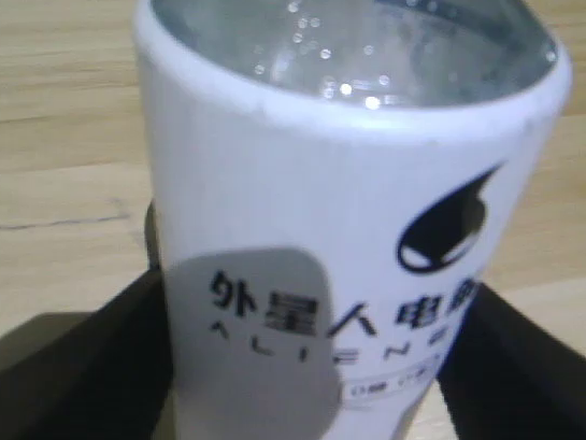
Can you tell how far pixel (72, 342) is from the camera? approx. 8.7 cm
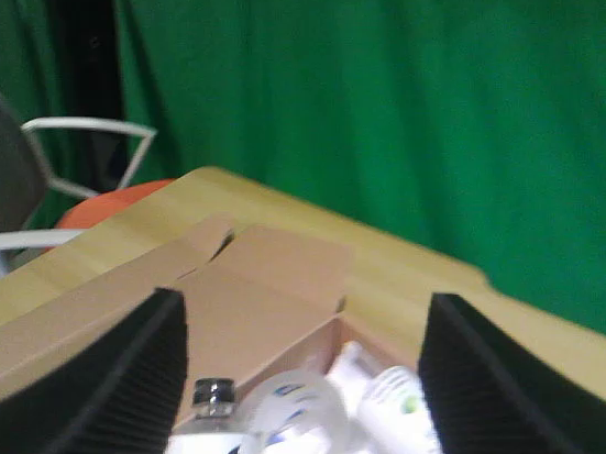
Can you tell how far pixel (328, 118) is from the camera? approx. 106.9 cm
